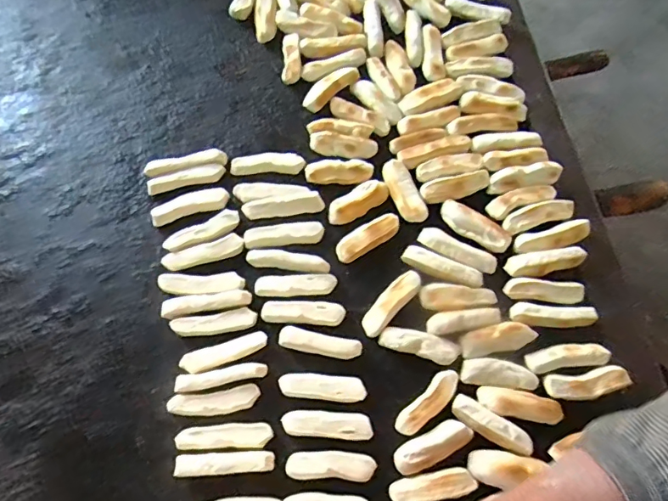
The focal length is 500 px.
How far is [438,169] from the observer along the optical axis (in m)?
0.48

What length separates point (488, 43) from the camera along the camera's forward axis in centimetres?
54.9

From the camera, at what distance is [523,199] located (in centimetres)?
47.0

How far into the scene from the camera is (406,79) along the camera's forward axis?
1.688ft

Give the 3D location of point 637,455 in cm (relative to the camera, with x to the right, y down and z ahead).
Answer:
(16.9, 11.4, 28.0)

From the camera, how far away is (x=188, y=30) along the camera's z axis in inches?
21.30

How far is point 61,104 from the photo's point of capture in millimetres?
496

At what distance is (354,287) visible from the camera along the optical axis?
0.45 meters

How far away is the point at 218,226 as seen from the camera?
446 mm

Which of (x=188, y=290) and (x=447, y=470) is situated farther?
(x=188, y=290)

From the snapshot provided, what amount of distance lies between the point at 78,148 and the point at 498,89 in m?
0.42

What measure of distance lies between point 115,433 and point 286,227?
214mm

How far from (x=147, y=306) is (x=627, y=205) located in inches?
22.03

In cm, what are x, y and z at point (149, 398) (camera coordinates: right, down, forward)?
(-14.5, 11.7, 39.6)

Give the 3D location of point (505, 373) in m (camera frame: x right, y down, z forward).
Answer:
(0.141, 0.101, 0.412)

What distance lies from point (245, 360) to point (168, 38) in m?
0.36

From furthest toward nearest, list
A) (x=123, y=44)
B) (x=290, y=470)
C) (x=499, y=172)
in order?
(x=123, y=44)
(x=499, y=172)
(x=290, y=470)

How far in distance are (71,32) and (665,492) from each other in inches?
25.11

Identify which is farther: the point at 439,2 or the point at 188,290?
the point at 439,2

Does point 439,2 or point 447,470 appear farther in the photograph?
point 439,2

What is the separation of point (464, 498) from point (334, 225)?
9.64 inches

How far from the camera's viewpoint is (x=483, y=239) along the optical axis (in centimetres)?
45.6

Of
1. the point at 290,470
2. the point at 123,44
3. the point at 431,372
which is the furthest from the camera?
the point at 123,44
